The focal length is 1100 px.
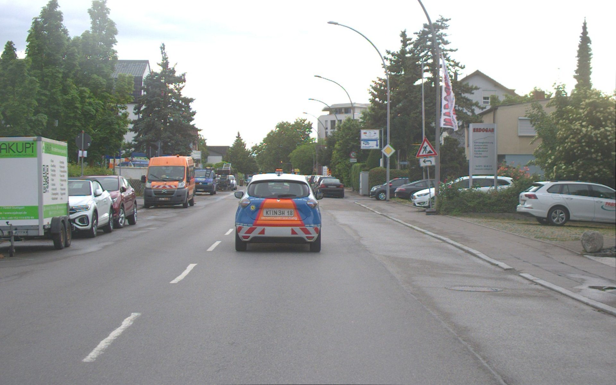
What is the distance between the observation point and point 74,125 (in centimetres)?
4533

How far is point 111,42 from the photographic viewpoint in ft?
185

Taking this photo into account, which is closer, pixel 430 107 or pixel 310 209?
pixel 310 209

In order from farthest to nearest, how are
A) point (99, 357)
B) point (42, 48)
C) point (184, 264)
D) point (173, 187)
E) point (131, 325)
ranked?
1. point (173, 187)
2. point (42, 48)
3. point (184, 264)
4. point (131, 325)
5. point (99, 357)

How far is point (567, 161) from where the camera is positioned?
137ft

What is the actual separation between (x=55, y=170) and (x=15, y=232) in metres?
1.81

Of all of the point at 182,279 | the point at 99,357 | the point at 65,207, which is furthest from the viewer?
the point at 65,207

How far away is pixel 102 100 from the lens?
46840 mm

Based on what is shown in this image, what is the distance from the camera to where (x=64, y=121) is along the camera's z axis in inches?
1874

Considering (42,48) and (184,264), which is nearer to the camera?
(184,264)

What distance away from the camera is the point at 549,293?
15.5m

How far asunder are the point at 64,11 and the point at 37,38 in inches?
75.4

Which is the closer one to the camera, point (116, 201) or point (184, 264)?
point (184, 264)

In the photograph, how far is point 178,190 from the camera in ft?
169

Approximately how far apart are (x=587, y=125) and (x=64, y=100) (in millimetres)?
20976

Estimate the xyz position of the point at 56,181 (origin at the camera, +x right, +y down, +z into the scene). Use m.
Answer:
(-5.11, -0.14, 22.50)

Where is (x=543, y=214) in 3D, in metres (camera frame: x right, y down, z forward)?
(7.53, 0.82, 34.93)

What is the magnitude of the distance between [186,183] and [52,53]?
9098 mm

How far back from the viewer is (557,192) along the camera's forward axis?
35.1 m

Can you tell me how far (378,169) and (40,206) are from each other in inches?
2284

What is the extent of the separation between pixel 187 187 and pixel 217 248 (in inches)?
1149

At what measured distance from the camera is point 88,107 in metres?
45.3

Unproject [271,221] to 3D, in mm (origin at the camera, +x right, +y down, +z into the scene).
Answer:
(-651, 614, 20826)
